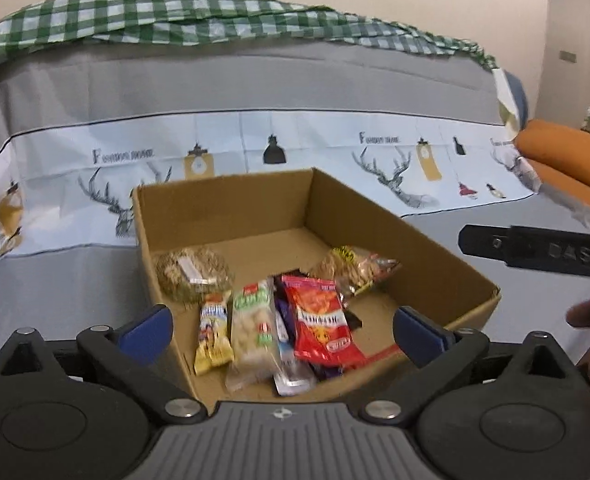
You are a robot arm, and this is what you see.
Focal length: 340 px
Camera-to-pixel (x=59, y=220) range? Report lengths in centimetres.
52.5 centimeters

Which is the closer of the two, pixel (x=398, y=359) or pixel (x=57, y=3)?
Pixel (x=398, y=359)

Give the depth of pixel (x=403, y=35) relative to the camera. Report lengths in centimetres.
82.5 centimeters

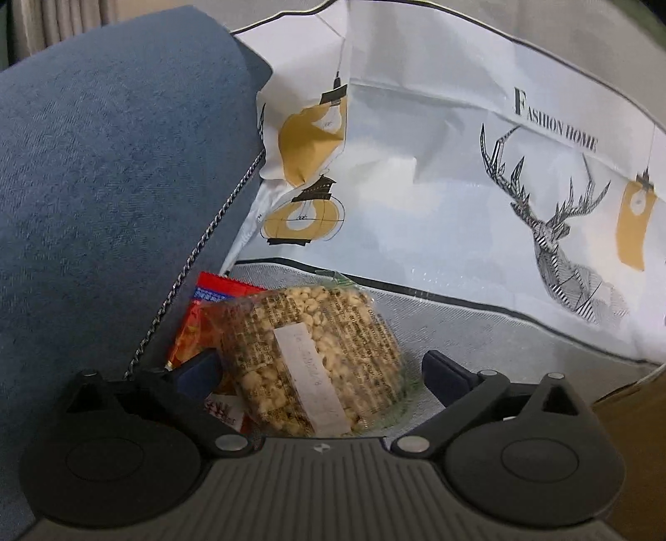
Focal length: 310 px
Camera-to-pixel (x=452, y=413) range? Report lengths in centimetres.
7.1 centimeters

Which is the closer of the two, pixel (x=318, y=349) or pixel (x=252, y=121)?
Pixel (x=318, y=349)

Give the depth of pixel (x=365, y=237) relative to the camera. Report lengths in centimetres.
20.6 centimeters

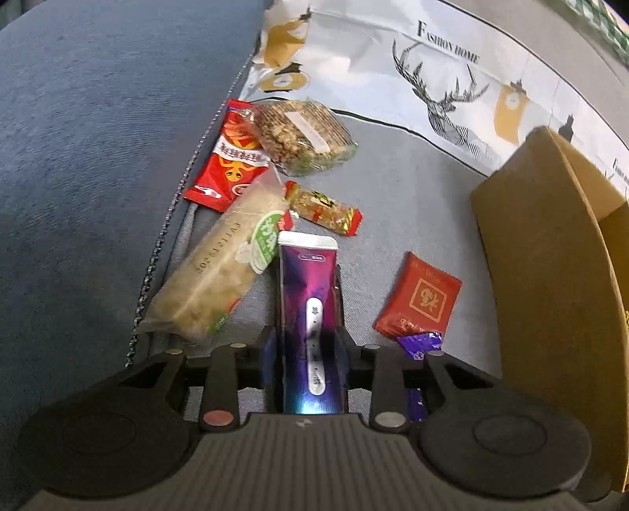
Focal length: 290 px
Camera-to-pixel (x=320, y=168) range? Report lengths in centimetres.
24.2 centimeters

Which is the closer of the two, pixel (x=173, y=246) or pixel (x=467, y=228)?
Pixel (x=173, y=246)

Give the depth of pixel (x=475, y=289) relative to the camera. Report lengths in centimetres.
23.7 centimeters

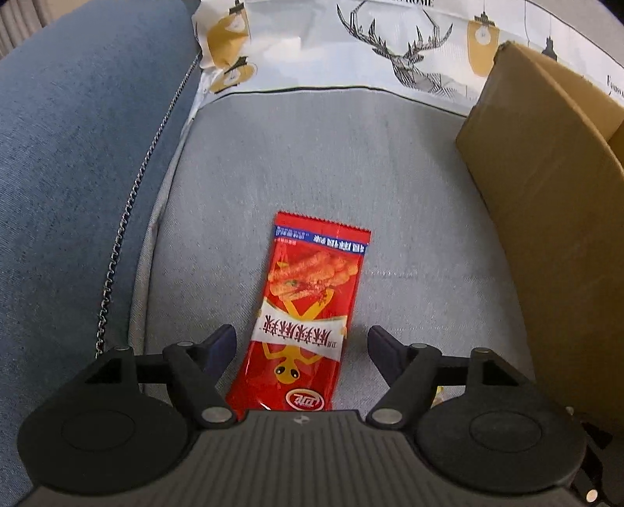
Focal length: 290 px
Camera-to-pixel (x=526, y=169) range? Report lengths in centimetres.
15.8 centimeters

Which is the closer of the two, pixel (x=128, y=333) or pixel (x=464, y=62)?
Pixel (x=128, y=333)

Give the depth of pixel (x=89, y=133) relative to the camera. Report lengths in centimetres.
11.6 centimeters

